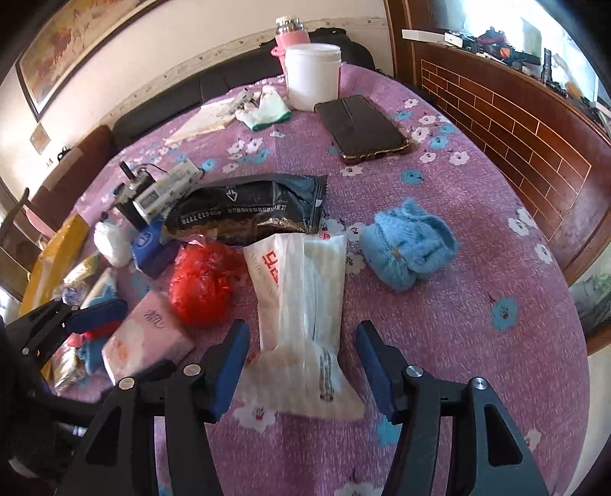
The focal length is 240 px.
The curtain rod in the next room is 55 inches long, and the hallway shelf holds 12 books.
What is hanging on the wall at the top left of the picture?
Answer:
A framed picture
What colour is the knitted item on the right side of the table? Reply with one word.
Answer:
Blue
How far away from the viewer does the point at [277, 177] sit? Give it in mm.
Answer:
160 mm.
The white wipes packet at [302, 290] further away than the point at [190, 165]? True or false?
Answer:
False.
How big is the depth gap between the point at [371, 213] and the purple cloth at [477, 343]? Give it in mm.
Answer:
73 mm.
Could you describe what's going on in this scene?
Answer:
A black gripper reaches over a cluttered round table covered with a floral cloth. Packets, plastic bags, a phone-like dark object, a tub and other household items are spread across it. Behind the table are a dark sofa, a framed picture and a wooden unit with a brick pattern.
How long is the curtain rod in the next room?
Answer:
55 inches
